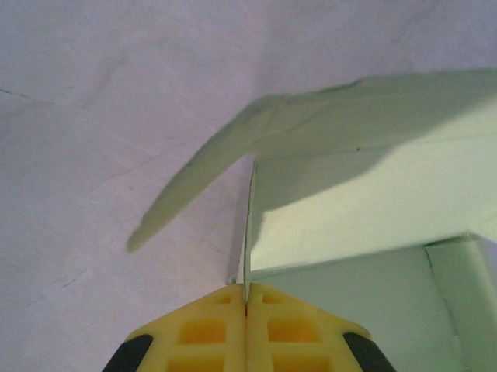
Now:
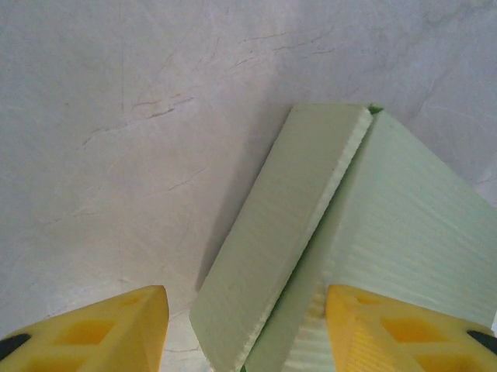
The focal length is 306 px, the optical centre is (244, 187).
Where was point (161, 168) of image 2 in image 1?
[74, 317]
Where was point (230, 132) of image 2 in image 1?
[118, 283]
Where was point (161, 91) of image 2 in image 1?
[65, 270]
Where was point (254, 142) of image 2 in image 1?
[138, 284]
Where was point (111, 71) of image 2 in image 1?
[34, 269]
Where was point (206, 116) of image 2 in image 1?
[98, 277]
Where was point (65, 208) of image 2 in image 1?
[15, 356]
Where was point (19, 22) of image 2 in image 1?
out of view
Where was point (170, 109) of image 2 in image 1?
[74, 279]
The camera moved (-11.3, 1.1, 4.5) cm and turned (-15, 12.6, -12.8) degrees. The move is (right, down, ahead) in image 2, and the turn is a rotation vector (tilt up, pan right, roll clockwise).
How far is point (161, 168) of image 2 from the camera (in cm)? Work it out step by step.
Same point in image 1: (74, 317)
Lens distortion: small
Corrected for the turn = (74, 317) rotated by (15, -12.6, 12.8) degrees = (-32, 193)
Parallax in x = -32 - 161 = -193 px
Pixels from centre = -32 - 244 = -276 px
Depth = (focal length * move right - pixels from centre * move ahead) / parallax = (306 * (-11.3) - (-276) * 4.5) / (-193) = (-3457.8 - (-1242)) / (-193) = -2215.8 / (-193) = 11.5 cm
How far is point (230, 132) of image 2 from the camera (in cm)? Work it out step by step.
Same point in image 1: (118, 283)
Lens distortion: small
Corrected for the turn = (118, 283) rotated by (15, -12.6, 12.8) degrees = (25, 167)
Parallax in x = 25 - 230 = -205 px
Pixels from centre = 25 - 244 = -219 px
Depth = (focal length * move right - pixels from centre * move ahead) / parallax = (306 * (-11.3) - (-219) * 4.5) / (-205) = (-3457.8 - (-985.5)) / (-205) = -2472.3 / (-205) = 12.1 cm
